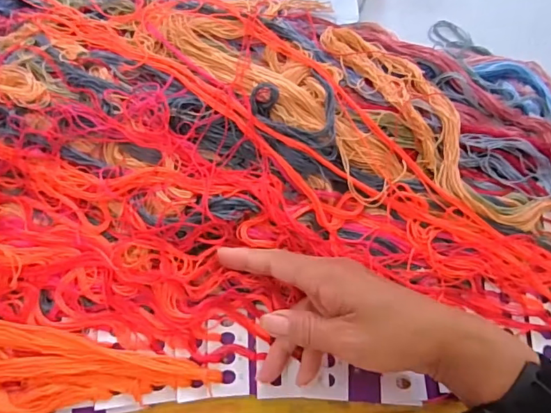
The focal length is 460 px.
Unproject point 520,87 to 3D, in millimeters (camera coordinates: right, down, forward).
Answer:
(233, -115, 422)

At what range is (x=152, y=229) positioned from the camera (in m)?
0.36

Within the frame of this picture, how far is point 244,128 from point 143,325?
17.5cm

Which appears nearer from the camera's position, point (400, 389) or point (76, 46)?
point (400, 389)

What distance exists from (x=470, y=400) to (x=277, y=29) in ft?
1.09

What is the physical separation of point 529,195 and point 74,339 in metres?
0.38

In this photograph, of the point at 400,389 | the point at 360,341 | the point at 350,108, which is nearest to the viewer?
the point at 360,341

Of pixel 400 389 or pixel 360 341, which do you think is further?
pixel 400 389

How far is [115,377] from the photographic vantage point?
1.148 ft

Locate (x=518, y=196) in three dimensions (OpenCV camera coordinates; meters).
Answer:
(0.207, -0.010, 0.387)

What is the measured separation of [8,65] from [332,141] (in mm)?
295

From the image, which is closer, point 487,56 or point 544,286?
point 544,286

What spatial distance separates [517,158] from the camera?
0.39 metres

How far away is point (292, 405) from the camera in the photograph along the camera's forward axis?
0.35 metres

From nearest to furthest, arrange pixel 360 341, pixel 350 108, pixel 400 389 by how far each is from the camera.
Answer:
1. pixel 360 341
2. pixel 400 389
3. pixel 350 108

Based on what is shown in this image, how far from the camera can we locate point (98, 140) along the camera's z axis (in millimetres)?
383

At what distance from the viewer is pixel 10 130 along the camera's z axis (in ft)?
1.24

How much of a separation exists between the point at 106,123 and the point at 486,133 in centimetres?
32.9

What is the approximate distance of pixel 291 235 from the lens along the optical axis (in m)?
0.37

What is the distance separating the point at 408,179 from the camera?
0.39 meters

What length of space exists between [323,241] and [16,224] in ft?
0.82

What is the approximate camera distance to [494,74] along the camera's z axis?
42.5 centimetres

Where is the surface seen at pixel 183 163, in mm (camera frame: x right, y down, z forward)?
(-77, -37, 378)
